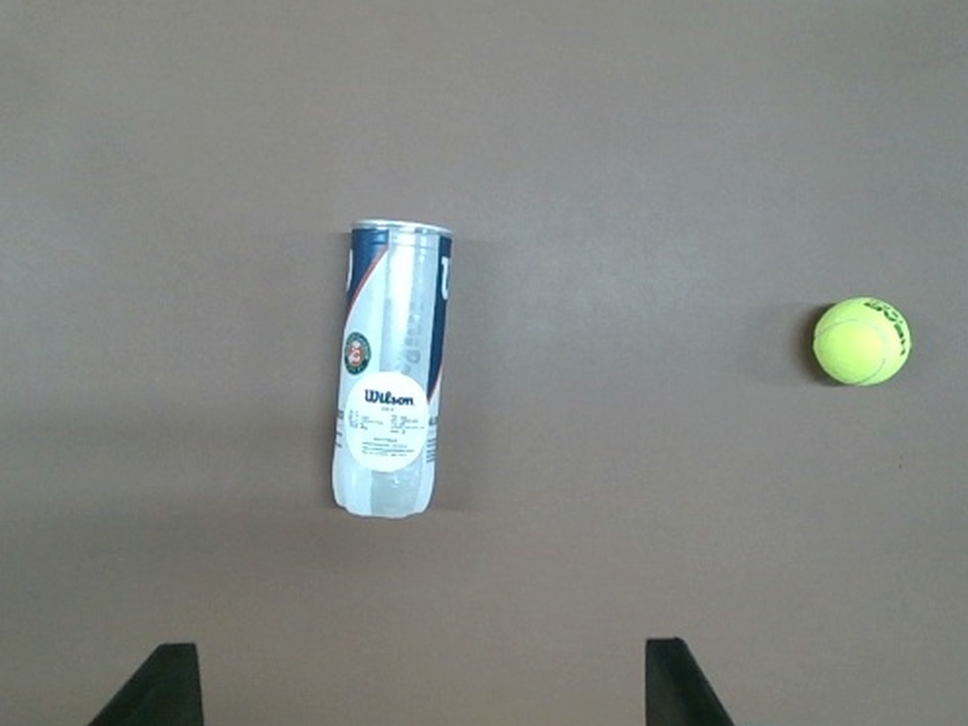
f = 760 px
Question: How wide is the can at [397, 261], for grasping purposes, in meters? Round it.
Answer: 0.07 m

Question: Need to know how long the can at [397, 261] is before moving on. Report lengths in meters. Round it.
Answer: 0.21 m

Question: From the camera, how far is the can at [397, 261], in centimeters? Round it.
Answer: 52 cm

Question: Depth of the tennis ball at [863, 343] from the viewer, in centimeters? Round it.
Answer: 55 cm

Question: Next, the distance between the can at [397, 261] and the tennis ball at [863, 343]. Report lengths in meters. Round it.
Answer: 0.34 m

